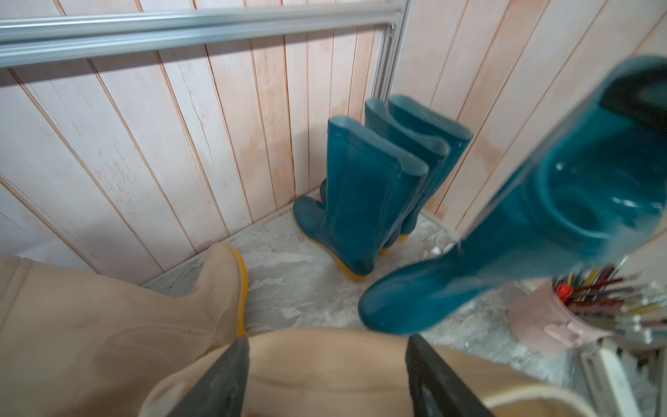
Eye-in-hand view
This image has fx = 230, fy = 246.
Drawing a vertical line through the glossy dark-teal rubber boot at <376, 176>, how many of the beige boot at <96, 336> and the glossy dark-teal rubber boot at <376, 176> lie strictly to its left in the picture: none or one?
1) one
2) none
1
To check whether a tray fits between them, you run a ruler from the beige boot at <96, 336> toward the glossy dark-teal rubber boot at <376, 176>. Which way in the picture does it point, left or right?
1) right
2) left
1
If a horizontal line swept down the image from its top edge, which would it touch first, the beige boot at <96, 336> or the glossy dark-teal rubber boot at <376, 176>?
1) the glossy dark-teal rubber boot
2) the beige boot
1
